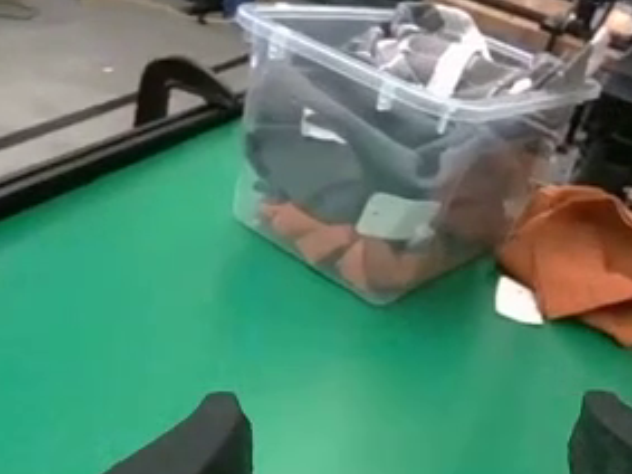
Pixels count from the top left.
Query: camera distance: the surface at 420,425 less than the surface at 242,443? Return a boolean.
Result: false
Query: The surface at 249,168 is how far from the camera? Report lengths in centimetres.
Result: 47.3 cm
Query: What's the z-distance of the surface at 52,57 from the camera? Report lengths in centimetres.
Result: 362.7 cm
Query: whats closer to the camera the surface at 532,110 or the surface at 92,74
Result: the surface at 532,110
